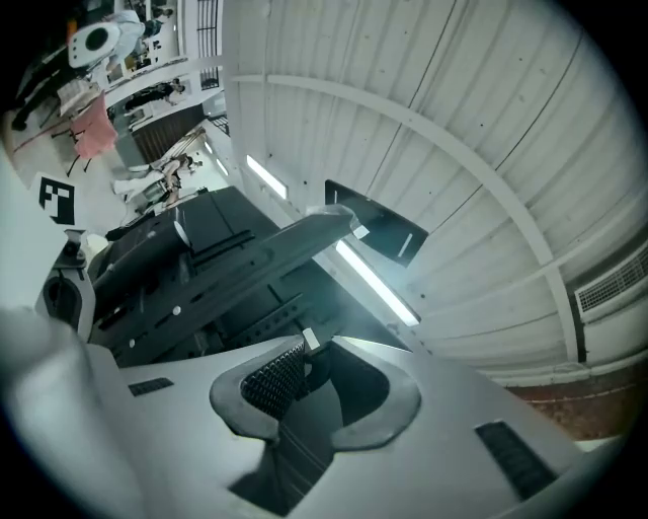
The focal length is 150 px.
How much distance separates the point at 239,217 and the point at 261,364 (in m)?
0.479

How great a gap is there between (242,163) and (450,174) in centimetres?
451.0

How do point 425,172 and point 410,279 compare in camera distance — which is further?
point 410,279

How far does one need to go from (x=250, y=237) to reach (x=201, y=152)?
7391mm

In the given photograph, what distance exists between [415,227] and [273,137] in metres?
2.768

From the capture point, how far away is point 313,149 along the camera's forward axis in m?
1.649

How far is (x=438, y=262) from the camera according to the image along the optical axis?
1246mm

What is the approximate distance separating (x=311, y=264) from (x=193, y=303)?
0.255m

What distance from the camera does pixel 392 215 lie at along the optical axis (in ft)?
0.865

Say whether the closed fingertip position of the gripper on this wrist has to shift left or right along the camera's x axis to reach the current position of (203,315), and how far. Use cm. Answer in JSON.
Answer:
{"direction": "left", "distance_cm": 12.4}

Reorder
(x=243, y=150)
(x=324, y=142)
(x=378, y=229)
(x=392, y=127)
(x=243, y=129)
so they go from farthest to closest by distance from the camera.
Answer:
(x=243, y=150) → (x=243, y=129) → (x=324, y=142) → (x=392, y=127) → (x=378, y=229)

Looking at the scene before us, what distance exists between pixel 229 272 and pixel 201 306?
0.175 feet

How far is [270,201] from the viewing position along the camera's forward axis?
11.014ft

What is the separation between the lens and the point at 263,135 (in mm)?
2139

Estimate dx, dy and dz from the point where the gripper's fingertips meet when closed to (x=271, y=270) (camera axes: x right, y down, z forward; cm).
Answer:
(-5.2, -4.3, 7.4)

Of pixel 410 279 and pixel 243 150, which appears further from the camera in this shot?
pixel 243 150

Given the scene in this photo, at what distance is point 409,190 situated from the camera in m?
1.132

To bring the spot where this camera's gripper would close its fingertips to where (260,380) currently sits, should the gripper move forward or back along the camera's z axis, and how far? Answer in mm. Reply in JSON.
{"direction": "back", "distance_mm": 48}

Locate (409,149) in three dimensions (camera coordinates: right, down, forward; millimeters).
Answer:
(687, -869, 935)

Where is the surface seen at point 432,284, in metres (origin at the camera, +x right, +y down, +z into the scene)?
(1.196, 0.243, 1.418)

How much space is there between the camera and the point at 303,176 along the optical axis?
2100 mm

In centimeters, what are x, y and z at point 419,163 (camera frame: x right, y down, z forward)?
(76.1, -75.5, 94.4)

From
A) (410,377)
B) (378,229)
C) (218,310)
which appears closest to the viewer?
(410,377)

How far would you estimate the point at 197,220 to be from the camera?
40.5 centimetres

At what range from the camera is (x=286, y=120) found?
5.299 ft

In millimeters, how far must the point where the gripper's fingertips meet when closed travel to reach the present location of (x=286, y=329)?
140

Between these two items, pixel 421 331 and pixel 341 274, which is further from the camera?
pixel 341 274
